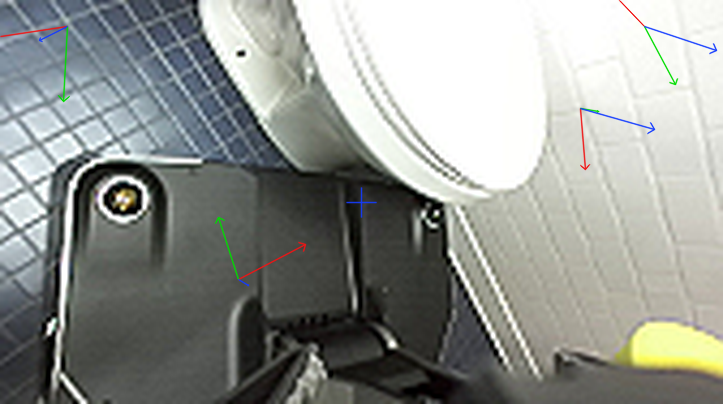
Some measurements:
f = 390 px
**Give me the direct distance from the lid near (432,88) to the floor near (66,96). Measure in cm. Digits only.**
62.8

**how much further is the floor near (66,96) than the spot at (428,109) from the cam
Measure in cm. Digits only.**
15.0

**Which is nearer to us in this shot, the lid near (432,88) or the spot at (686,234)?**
lid near (432,88)

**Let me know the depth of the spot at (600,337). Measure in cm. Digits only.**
104.6

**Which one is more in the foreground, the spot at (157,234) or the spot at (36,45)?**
spot at (157,234)

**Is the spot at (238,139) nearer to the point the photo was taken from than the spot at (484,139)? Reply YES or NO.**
NO

